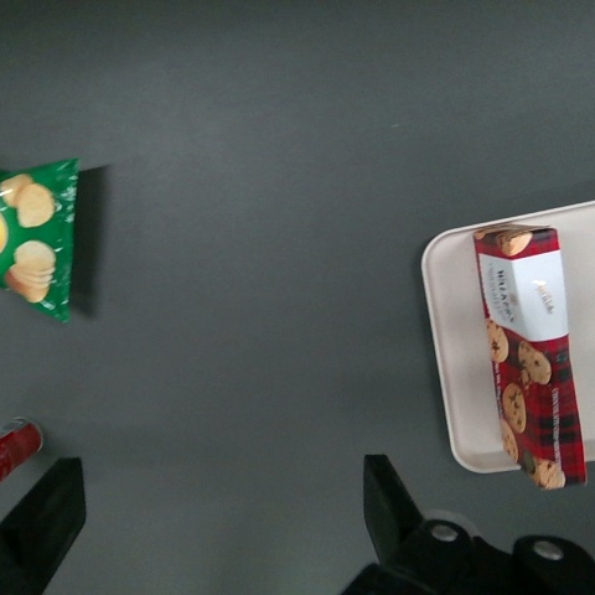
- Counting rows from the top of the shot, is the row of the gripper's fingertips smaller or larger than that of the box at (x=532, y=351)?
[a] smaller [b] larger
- [b] larger
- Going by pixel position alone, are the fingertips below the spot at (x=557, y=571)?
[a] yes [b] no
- [b] no
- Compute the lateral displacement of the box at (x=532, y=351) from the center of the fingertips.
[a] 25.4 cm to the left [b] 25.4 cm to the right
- [b] 25.4 cm to the right
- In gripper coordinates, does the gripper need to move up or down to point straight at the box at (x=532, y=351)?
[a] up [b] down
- [b] down
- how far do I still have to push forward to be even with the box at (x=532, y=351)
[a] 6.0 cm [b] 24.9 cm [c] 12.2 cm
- [b] 24.9 cm
